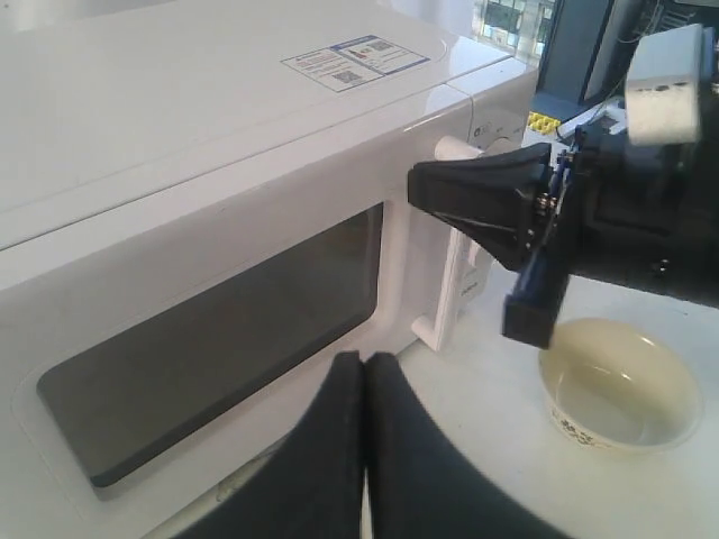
[request] Which one is more in the foreground, point [646, 495] or point [594, 28]?
[reply] point [646, 495]
[request] Which one is more in the foreground, point [415, 439] or point [105, 258]?
[reply] point [415, 439]
[request] Which one is more in the foreground, point [520, 34] or point [636, 26]?
[reply] point [636, 26]
[request] What is the depth value of point [78, 464] in inches? Leave out the unit.
[reply] 11.4
[request] Measure the straight-line distance from point [105, 258] to point [415, 439]. Give it in inches. Leave out the unit.
[reply] 7.9
